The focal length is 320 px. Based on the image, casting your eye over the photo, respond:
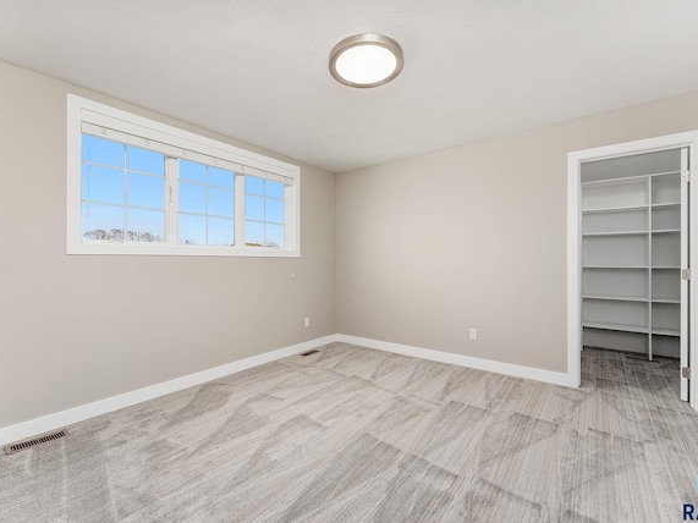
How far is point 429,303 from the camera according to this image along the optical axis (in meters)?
3.94

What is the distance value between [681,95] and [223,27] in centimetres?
346

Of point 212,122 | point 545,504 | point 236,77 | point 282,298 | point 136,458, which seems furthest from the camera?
point 282,298

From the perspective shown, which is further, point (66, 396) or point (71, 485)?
point (66, 396)

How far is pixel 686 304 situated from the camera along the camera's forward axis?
2.58 meters

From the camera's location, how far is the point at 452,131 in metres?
3.26

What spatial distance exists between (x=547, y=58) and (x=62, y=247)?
362 cm

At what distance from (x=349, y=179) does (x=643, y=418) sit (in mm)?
3958

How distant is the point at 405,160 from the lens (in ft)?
13.5

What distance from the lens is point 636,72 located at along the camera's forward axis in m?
2.27

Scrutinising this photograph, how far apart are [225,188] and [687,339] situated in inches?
173

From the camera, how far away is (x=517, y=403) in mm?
2685

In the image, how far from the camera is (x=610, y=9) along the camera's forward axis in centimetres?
169

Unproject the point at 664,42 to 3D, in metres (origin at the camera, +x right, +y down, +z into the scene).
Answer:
(1.91, -1.33, 1.95)

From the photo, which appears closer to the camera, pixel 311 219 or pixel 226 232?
pixel 226 232

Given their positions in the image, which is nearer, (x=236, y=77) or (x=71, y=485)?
(x=71, y=485)

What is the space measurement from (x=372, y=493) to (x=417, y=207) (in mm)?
3126

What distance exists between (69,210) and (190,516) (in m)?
2.24

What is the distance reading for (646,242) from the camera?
13.5 ft

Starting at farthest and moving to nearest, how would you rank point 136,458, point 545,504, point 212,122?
point 212,122
point 136,458
point 545,504

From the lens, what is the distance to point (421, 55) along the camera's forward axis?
2.04 metres

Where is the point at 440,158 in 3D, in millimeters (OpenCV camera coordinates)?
(1096, -1235, 3824)

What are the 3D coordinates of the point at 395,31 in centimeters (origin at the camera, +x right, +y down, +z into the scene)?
(27, -132, 183)
